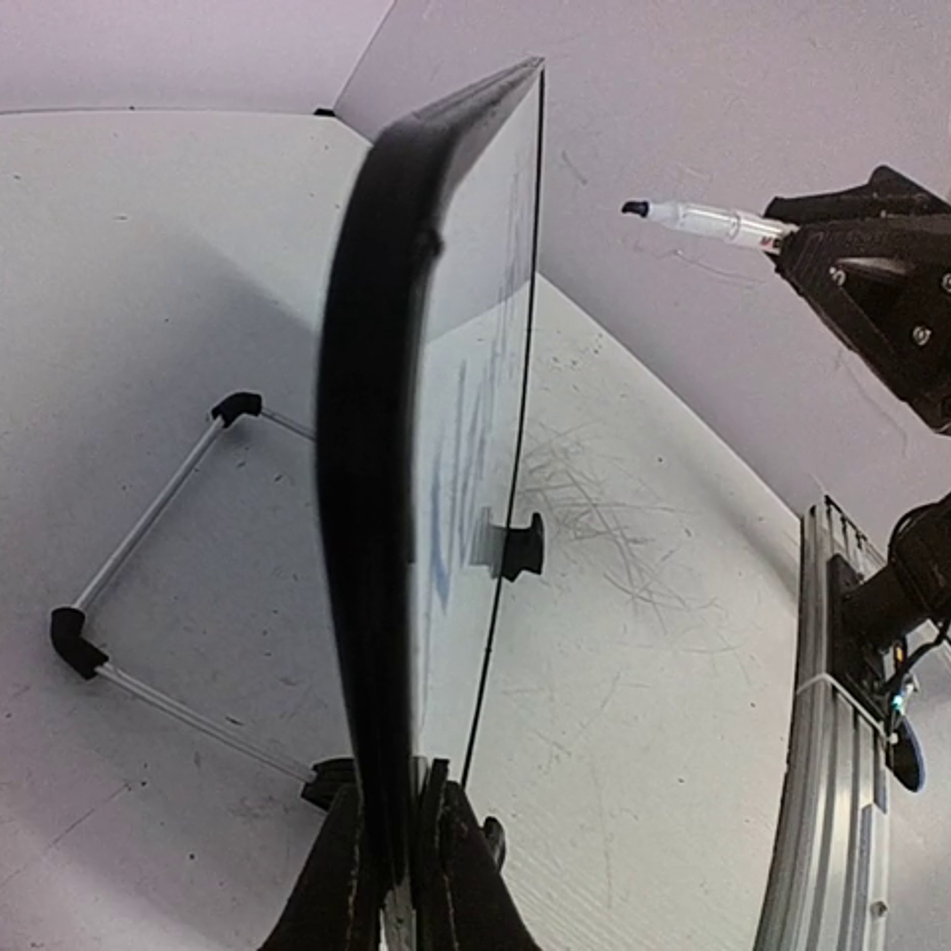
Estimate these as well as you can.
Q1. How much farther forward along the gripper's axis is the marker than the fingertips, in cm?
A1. The marker: 11.9 cm.

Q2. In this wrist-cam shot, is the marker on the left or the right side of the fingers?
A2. Confirmed: right.

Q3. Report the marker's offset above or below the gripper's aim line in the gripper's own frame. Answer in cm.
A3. 7.5 cm up in the wrist view.

